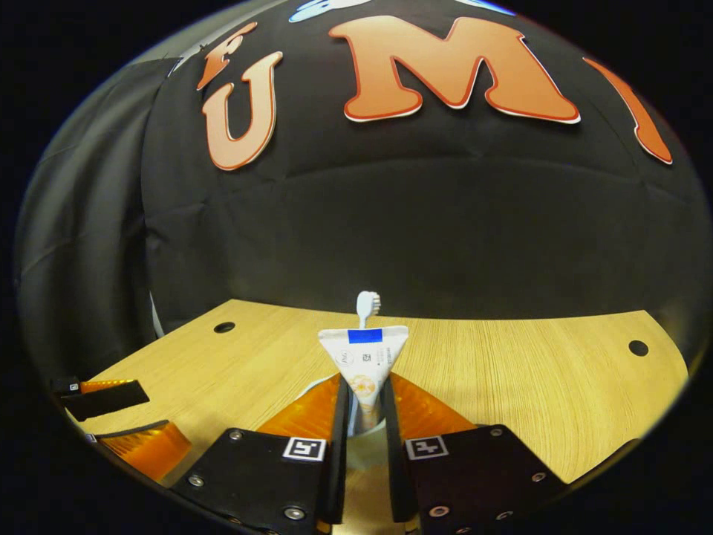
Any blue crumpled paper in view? No.
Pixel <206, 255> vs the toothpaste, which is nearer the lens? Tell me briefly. Out of pixel <206, 255> and the toothpaste, closest to the camera is the toothpaste.
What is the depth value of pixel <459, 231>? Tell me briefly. From the viewpoint of this photo, pixel <459, 231> is 38.0 centimetres away.
